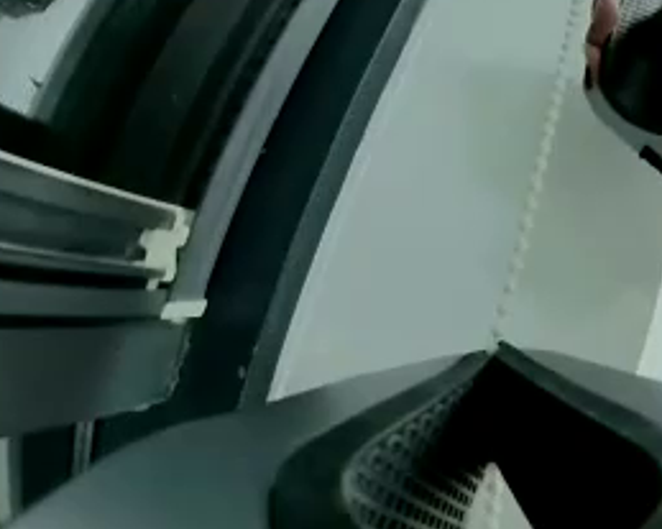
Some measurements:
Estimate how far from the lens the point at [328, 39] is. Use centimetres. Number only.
25.3
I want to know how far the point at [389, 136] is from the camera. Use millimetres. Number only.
278
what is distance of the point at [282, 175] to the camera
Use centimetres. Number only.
26.4
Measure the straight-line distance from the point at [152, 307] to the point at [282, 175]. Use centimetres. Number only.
11.5
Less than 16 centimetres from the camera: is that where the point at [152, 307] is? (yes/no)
no
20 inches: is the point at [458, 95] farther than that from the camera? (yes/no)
no
